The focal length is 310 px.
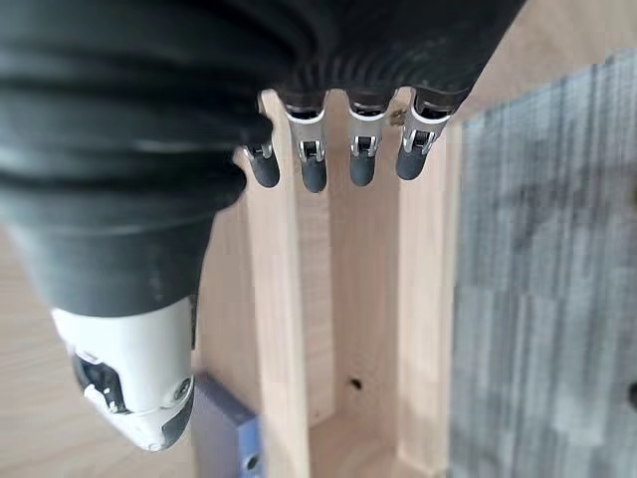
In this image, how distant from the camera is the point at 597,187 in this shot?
1.651 ft

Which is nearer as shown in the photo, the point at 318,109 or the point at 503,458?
the point at 318,109

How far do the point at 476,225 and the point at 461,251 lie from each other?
6.4cm

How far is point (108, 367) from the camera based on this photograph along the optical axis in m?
0.06

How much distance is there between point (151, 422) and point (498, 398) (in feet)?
2.58

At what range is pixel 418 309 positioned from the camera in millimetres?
709

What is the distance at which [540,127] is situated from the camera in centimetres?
55.2

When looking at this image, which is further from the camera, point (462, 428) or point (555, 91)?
point (462, 428)

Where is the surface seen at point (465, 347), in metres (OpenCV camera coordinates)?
(0.365, 0.209, 0.708)

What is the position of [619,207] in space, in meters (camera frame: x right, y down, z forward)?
(0.496, -0.073, 0.486)

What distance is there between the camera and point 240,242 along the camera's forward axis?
51.9cm

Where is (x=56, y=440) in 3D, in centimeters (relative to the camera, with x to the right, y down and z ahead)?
(-43.3, 32.7, 54.7)

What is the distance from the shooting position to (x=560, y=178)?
0.54 meters

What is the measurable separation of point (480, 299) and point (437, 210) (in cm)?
21.2

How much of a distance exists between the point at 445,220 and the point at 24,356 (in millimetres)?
803

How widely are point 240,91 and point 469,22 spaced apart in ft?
0.16

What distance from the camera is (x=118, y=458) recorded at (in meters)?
0.61

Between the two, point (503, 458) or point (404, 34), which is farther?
point (503, 458)

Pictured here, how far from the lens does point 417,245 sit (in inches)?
27.28

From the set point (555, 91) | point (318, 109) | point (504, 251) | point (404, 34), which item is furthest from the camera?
point (504, 251)

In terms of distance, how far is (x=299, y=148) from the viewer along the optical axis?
152 mm

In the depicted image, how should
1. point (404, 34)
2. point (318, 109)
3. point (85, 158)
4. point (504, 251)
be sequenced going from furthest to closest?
point (504, 251) → point (318, 109) → point (404, 34) → point (85, 158)

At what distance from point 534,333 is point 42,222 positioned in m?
0.75
